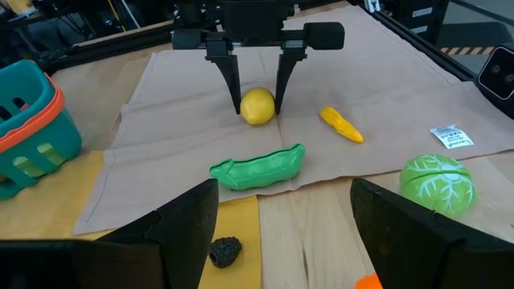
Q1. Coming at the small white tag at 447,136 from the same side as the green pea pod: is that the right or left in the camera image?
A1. Left.

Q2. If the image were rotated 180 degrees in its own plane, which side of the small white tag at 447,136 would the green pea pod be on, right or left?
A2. Right.

